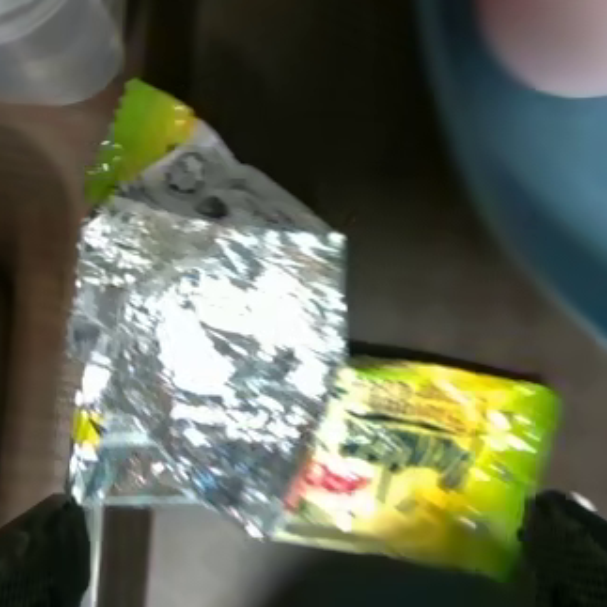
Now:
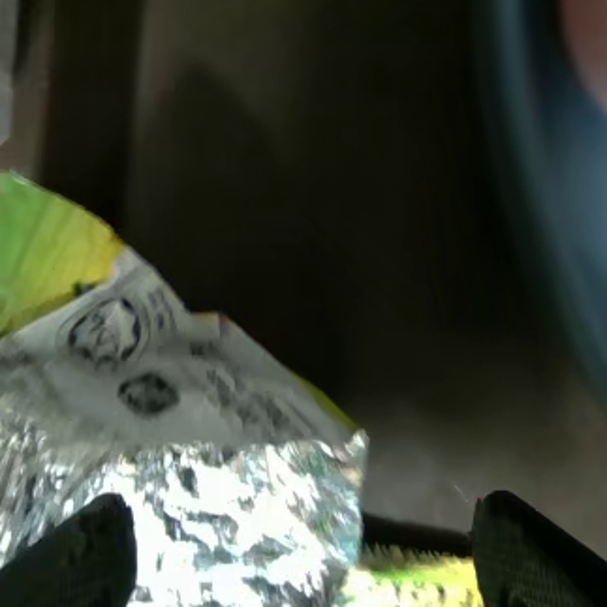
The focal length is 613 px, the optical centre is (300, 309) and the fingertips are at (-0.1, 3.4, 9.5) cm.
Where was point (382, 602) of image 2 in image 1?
[362, 393]
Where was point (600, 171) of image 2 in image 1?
[498, 107]
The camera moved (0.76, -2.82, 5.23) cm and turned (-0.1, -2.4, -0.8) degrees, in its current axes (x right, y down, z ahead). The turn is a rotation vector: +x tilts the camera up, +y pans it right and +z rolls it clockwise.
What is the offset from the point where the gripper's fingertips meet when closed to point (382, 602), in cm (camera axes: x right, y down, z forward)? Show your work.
Match in image 1: (362, 393)
Lens distortion: small
With the camera's turn undone = (362, 393) rotated by (0.1, 2.4, 0.8) degrees = (387, 393)
Parallax in y = 393 - 602 = -209 px
Pixels from centre = 393 - 309 = 84 px
Depth = (focal length · move down - pixels from centre · move ahead) / parallax = (613 · (-2.82) - 84 · 5.23) / (-209) = (-1728.66 - 439.32) / (-209) = -2167.98 / (-209) = 10.4 cm
Right of the camera = (x - centre x) · depth / focal length = (382 - 300) · 10.4 / 613 = 1.4 cm
Down from the camera = (y - centre y) · depth / focal length = (602 - 309) · 10.4 / 613 = 5.0 cm
From the fingertips = (right, down, depth) - fingertips = (1.4, 5.0, 10.4) - (-0.1, 3.4, 9.5) = (1.5, 1.6, 0.9) cm
Is that point where the fingertips would close? no
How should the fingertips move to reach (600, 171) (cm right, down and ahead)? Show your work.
Match in image 1: (498, 107)
Lens distortion: small
With the camera's turn undone = (498, 107) rotated by (0.1, 2.4, 0.8) degrees = (530, 106)
Parallax in x = 530 - 600 = -70 px
Pixels from centre = 530 - 300 = 230 px
Depth = (focal length · move right - pixels from centre · move ahead) / parallax = (613 · 0.76 - 230 · 5.23) / (-70) = (465.88 - 1202.9) / (-70) = -737.02 / (-70) = 10.5 cm
Right of the camera = (x - centre x) · depth / focal length = (600 - 300) · 10.5 / 613 = 5.1 cm
Down from the camera = (y - centre y) · depth / focal length = (171 - 309) · 10.5 / 613 = -2.4 cm
From the fingertips = (right, down, depth) - fingertips = (5.1, -2.4, 10.5) - (-0.1, 3.4, 9.5) = (5.2, -5.8, 1.0) cm
Is that point where the fingertips would close? no
